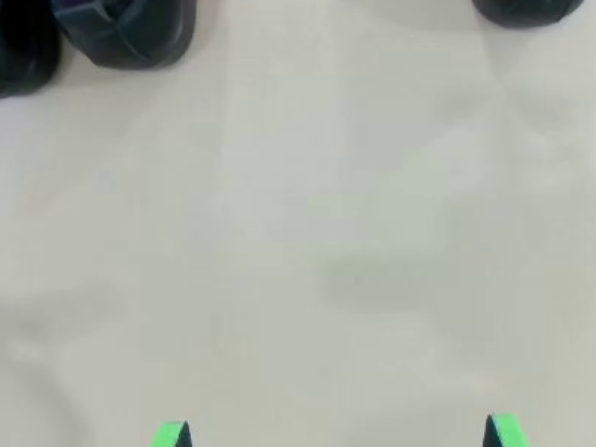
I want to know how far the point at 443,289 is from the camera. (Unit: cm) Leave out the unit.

33.7

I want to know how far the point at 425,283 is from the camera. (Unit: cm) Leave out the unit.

33.8

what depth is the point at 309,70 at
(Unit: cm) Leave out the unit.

32.8

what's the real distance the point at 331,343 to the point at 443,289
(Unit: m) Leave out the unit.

0.081

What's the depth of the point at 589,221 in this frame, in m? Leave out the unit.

0.322

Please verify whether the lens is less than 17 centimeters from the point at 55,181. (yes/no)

no

